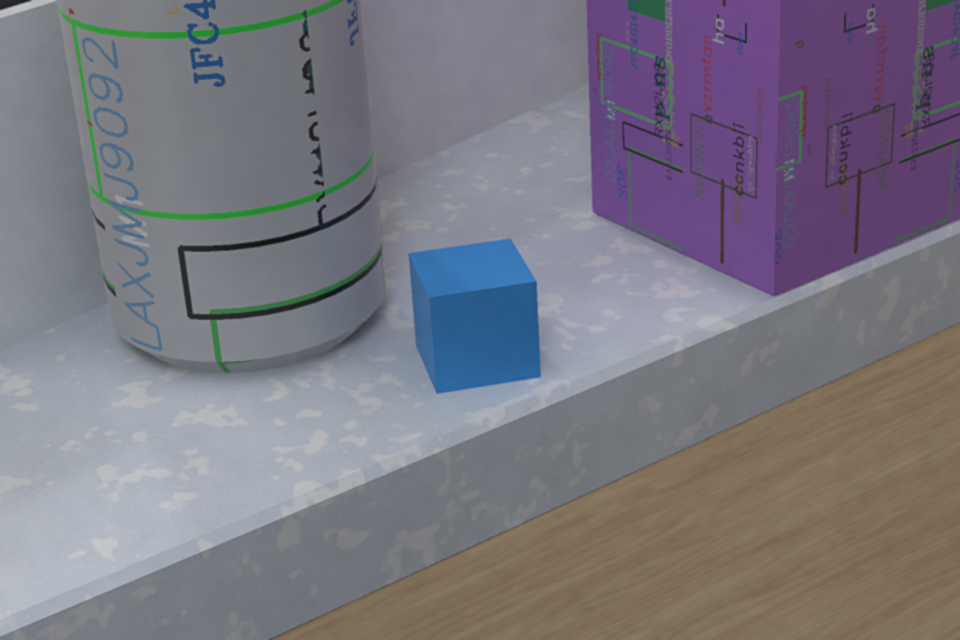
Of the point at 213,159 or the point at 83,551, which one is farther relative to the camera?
the point at 213,159

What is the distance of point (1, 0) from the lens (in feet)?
1.480

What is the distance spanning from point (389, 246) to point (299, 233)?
7.3 centimetres

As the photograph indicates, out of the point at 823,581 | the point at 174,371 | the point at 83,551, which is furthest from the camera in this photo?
the point at 823,581

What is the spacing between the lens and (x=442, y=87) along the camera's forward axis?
49.5 centimetres

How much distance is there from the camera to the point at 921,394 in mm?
2080

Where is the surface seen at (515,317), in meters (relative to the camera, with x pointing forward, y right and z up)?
(0.373, 0.007, 0.001)

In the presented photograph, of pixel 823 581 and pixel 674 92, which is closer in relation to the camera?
pixel 674 92

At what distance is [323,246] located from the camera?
0.379 metres

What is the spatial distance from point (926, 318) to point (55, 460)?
0.217 meters

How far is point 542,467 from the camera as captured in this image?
379mm

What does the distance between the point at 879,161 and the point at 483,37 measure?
0.135 m

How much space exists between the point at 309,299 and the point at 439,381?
34 millimetres

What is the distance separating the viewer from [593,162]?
449mm

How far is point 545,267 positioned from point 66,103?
0.391 feet

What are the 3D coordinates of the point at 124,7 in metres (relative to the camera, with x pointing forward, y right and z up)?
(0.349, -0.070, 0.062)

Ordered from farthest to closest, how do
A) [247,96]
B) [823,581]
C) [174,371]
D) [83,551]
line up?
[823,581], [174,371], [247,96], [83,551]

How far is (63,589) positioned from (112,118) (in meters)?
0.100

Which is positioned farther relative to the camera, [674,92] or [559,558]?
[559,558]

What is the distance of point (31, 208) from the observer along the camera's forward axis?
0.401m

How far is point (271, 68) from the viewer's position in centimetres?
35.6

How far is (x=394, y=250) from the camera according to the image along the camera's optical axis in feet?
1.454

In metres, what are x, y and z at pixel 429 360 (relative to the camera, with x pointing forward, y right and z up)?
(0.379, -0.011, -0.009)
